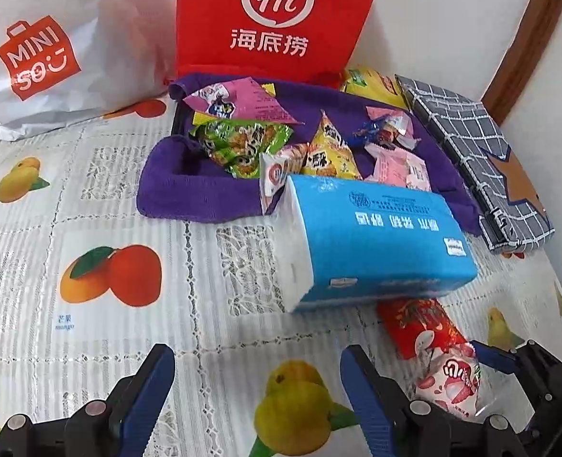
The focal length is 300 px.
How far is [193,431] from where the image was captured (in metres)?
0.138

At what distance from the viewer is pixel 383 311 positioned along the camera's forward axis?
0.217 meters

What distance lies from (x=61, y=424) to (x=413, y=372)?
22.9 cm

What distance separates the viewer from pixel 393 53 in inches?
18.25

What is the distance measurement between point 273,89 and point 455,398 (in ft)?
1.168

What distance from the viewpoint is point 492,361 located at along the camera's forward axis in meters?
0.191

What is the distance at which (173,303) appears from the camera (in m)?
0.188

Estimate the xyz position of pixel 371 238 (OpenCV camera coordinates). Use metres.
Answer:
(0.059, 0.005, 0.186)

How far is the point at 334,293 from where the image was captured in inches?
7.13

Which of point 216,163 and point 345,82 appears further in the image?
point 345,82

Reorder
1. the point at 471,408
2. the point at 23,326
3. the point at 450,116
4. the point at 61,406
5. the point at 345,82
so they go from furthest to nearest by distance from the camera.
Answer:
the point at 450,116
the point at 345,82
the point at 471,408
the point at 23,326
the point at 61,406

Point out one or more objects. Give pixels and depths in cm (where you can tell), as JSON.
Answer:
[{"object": "purple towel", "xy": [177, 189], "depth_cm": 21.3}, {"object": "folded grey checked fabric box", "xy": [478, 156], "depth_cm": 42.4}, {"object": "red Haidilao bag", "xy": [272, 7]}, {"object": "white Miniso bag", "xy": [38, 46]}]

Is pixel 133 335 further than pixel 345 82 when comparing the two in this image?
No

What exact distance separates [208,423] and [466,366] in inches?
7.79

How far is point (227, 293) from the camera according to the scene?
7.97 inches

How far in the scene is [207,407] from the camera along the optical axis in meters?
0.151

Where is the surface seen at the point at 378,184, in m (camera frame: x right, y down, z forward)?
(0.076, -0.036, 0.221)

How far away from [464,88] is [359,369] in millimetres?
723
